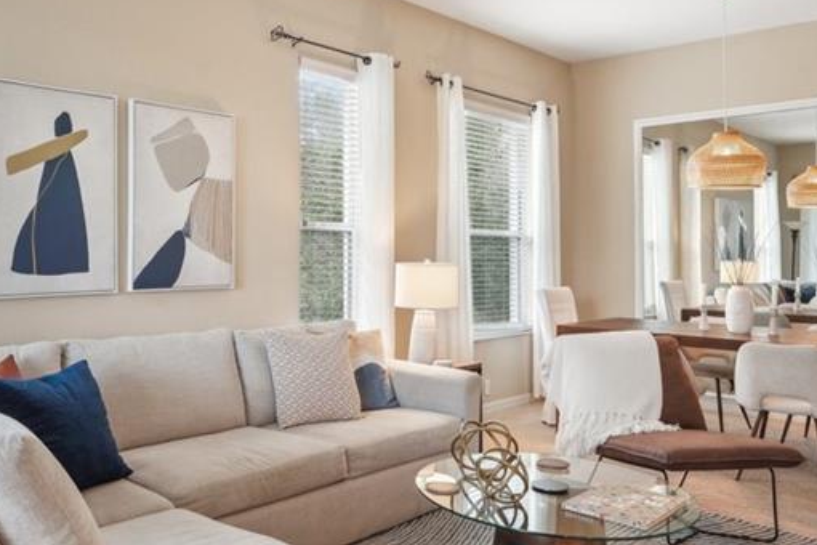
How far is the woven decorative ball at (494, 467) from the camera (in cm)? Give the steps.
Endpoints: (491, 421), (491, 502)
True size ≈ 28.1 cm
Apparent size = 502 - 421 = 81 px
Focal length ≈ 750 px
Depth = focal length × true size / apparent size = 750 × 28.1 / 81 = 260.2 cm
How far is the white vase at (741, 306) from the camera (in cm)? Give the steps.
Endpoints: (740, 285), (738, 334)
True size ≈ 29.9 cm
Apparent size = √((740 - 738)² + (334 - 285)²) = 49 px
Depth = focal length × true size / apparent size = 750 × 29.9 / 49 = 457.7 cm
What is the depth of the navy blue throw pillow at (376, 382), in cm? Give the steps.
Endpoints: (370, 360), (381, 410)
True size ≈ 25.5 cm
Apparent size = √((381 - 370)² + (410 - 360)²) = 51 px
Depth = focal length × true size / apparent size = 750 × 25.5 / 51 = 375.0 cm
